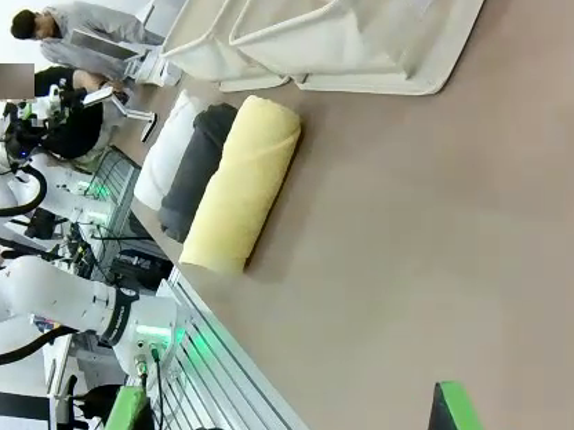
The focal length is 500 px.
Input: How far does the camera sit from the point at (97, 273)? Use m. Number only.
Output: 2.02
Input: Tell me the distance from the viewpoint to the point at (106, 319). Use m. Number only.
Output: 0.99
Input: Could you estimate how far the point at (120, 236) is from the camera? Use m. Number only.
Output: 2.06
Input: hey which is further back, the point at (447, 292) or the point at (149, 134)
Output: point at (149, 134)
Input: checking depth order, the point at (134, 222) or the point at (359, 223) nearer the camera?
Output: point at (359, 223)
